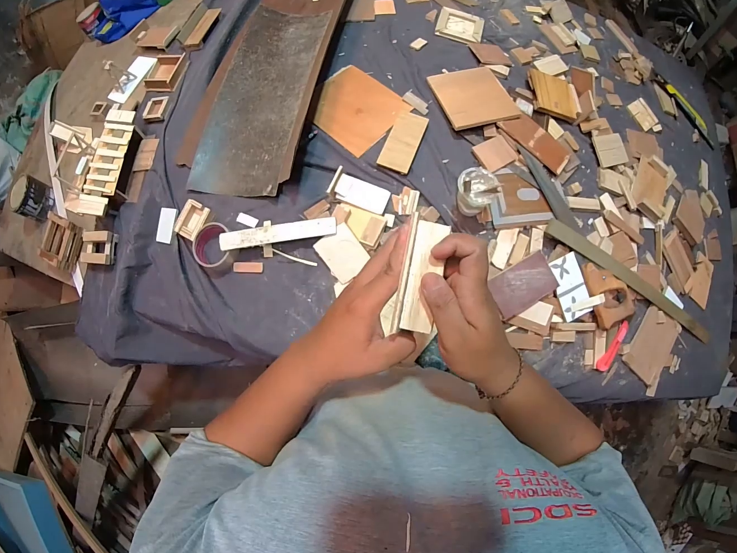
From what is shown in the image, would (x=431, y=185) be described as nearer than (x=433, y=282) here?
No

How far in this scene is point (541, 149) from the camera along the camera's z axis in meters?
0.621

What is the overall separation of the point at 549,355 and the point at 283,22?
3.318 feet

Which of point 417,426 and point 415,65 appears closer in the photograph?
point 417,426

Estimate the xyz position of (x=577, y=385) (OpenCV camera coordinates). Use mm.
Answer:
(437, 236, 607)

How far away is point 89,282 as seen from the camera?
23.23 inches

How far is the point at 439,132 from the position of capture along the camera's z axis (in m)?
0.657

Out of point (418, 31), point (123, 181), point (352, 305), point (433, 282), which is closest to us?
point (433, 282)

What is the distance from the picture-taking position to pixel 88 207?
0.532 metres

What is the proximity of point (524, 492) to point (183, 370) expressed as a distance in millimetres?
1085

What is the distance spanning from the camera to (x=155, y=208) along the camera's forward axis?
2.007ft

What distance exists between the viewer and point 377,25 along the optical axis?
27.58 inches

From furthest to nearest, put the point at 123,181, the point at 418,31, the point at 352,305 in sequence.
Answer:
1. the point at 418,31
2. the point at 123,181
3. the point at 352,305

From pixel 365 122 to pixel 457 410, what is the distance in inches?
22.30

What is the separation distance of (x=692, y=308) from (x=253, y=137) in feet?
3.786

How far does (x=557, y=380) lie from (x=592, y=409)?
1082mm

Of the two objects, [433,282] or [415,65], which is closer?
[433,282]

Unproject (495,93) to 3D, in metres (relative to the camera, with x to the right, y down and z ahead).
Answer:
(0.274, -0.404, 0.643)

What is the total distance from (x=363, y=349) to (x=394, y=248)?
0.298ft

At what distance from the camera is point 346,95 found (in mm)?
665

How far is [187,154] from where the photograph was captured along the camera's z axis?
24.66 inches

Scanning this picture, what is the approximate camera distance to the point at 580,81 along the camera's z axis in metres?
0.619

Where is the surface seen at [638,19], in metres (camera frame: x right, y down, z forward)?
(1.809, -1.754, 1.271)
